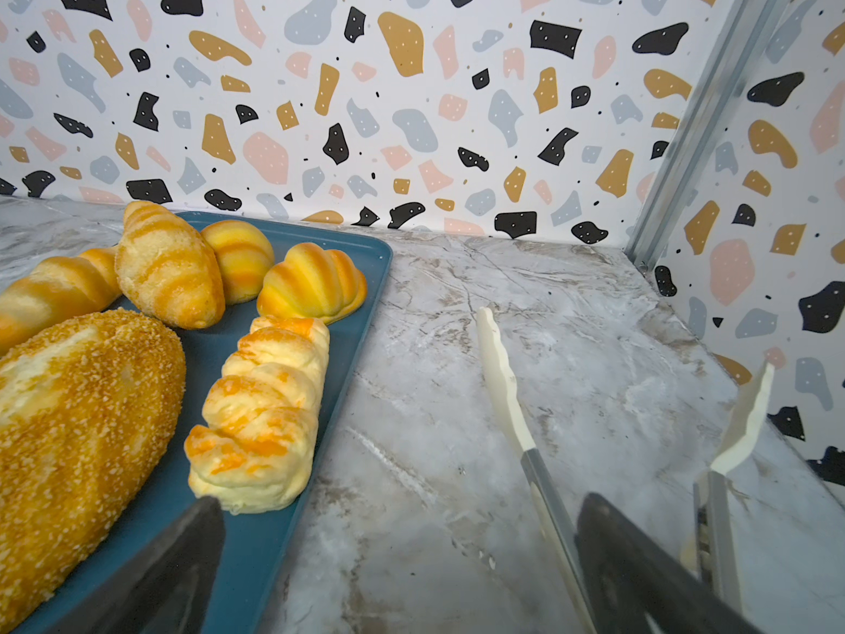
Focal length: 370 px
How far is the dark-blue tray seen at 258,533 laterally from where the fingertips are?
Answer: Left: 6.8 centimetres
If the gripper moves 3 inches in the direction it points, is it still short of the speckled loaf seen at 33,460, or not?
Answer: Nope
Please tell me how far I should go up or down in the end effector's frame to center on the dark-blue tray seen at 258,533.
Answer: Down: 8.7 centimetres
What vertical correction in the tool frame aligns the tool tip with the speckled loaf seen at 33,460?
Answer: Down: 3.0 centimetres
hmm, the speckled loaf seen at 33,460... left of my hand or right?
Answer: Left
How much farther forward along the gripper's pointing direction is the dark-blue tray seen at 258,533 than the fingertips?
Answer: 5.2 centimetres
